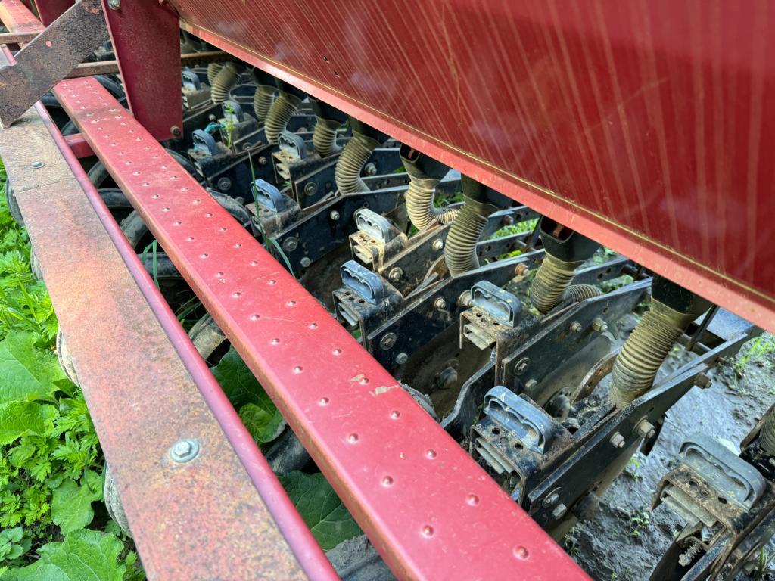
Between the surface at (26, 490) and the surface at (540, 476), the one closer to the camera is the surface at (540, 476).
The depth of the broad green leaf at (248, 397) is 129 centimetres.
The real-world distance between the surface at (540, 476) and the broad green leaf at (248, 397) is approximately 51 centimetres.
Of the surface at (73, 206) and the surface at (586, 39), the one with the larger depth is the surface at (73, 206).
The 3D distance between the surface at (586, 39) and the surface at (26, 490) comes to 108 centimetres.
